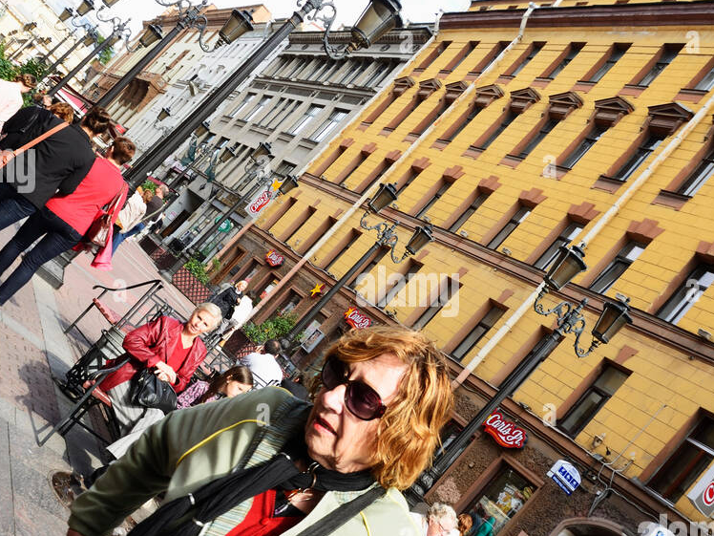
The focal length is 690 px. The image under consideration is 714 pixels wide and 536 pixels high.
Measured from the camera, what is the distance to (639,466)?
14.5 meters

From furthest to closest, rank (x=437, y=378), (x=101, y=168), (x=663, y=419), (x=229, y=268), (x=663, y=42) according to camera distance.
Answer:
(x=229, y=268), (x=663, y=42), (x=663, y=419), (x=101, y=168), (x=437, y=378)

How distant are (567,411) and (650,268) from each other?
4.36m

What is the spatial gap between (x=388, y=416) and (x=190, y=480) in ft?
2.10

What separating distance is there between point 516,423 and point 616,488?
11.7 feet

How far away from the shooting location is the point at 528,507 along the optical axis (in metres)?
16.1

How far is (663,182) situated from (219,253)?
26.9m

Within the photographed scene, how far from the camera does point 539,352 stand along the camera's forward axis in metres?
13.3

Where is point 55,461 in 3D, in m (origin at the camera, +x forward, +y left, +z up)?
(6.64, 2.86, -1.86)

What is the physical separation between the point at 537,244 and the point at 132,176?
13.5m

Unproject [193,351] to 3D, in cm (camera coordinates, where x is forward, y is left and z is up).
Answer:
(745, 174, -90)

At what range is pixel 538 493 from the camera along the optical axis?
16101 millimetres

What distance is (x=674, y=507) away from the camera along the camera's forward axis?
43.8ft

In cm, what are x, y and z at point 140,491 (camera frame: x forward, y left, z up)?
(239, 75, -78)

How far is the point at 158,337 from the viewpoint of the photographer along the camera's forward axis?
7299 millimetres

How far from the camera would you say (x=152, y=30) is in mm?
23953

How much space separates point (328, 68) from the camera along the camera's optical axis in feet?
150

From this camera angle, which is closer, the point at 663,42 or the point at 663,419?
the point at 663,419

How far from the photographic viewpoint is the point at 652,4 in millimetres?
24278

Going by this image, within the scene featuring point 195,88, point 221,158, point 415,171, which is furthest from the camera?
point 195,88

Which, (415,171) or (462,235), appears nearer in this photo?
(462,235)

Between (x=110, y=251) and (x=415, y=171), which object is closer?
(x=110, y=251)

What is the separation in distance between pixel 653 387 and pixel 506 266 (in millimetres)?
7456
